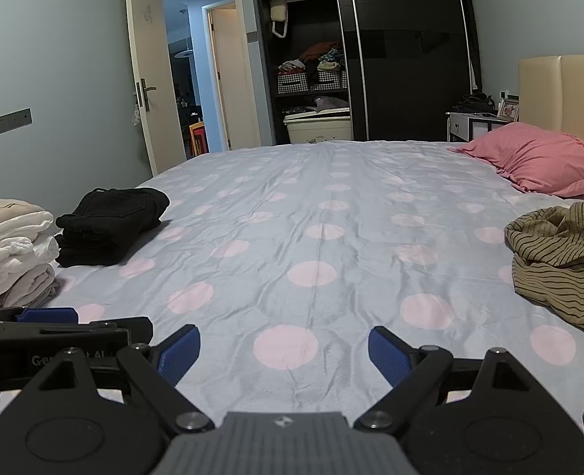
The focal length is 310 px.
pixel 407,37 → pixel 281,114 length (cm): 127
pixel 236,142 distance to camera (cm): 365
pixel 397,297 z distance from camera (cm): 39
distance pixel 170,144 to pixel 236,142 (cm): 133
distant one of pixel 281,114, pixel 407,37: pixel 281,114
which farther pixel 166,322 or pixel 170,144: pixel 170,144
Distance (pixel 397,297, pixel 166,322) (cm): 31
